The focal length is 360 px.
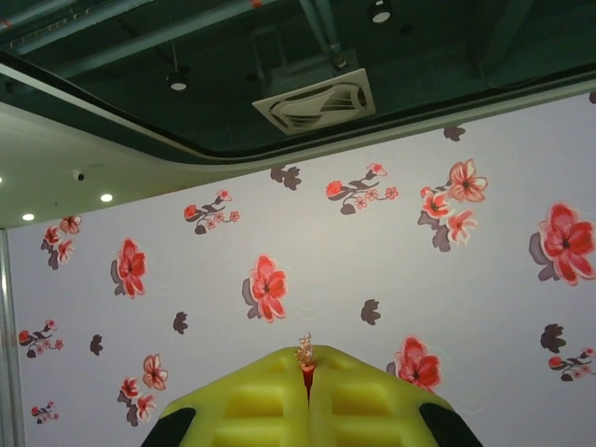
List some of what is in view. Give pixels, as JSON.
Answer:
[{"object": "red cable", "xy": [304, 350]}]

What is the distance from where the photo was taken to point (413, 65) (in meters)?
3.030

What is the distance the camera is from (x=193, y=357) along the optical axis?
68.6 centimetres

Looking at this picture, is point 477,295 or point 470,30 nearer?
point 477,295

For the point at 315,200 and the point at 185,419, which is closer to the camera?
the point at 185,419

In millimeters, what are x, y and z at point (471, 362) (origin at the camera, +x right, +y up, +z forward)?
(265, -214, 557)

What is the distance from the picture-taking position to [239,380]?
0.244 ft

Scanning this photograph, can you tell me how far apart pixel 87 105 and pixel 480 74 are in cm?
292.1

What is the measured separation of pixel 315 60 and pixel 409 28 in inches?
29.63

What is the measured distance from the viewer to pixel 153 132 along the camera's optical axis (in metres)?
2.939

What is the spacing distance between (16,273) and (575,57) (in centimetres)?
362.4

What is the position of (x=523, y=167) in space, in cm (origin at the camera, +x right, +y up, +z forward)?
(34.4, 8.8, 55.3)

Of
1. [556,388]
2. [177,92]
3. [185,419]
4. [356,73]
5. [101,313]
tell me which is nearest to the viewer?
[185,419]

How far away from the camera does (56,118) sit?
8.650 ft

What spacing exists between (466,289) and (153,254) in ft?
1.892

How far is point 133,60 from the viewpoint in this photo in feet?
8.606

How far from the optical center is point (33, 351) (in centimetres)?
78.0

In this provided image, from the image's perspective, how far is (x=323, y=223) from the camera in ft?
2.081
